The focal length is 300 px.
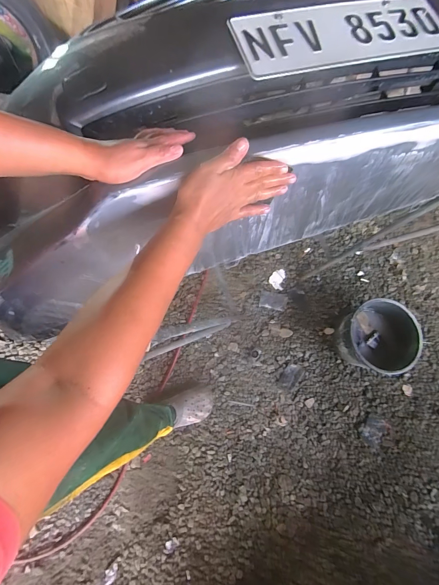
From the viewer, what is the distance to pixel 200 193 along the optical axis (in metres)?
0.39

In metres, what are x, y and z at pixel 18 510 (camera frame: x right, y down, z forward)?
(-0.130, 0.141, 0.195)

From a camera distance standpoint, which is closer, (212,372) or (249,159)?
(249,159)

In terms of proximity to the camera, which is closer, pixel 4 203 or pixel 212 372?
pixel 4 203

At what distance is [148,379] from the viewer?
1.20 meters

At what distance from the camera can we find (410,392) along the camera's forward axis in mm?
1235

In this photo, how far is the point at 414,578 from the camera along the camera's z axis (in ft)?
3.46

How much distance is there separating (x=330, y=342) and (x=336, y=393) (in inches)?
8.17

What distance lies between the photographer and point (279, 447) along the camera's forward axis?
3.806 feet

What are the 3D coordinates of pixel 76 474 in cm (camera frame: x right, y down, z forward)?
(-25.5, 32.5, 53.8)

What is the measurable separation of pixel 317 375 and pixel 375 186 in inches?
34.19

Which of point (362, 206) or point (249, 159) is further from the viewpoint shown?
point (362, 206)

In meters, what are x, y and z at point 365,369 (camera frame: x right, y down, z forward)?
(0.606, 0.318, 1.255)

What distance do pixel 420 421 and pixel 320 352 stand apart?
0.47 meters

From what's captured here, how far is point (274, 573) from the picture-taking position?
1.05 metres

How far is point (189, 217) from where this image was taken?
0.38 m

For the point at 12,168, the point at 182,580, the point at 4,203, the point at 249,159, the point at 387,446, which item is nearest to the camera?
the point at 12,168

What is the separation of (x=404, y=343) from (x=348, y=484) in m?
0.57

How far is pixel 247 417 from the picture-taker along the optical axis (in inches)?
46.54

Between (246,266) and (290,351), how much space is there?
0.41 m

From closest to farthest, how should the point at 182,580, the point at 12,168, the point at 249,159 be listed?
the point at 12,168 < the point at 249,159 < the point at 182,580

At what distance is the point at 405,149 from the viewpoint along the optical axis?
50.0 centimetres

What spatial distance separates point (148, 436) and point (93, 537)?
1.814ft
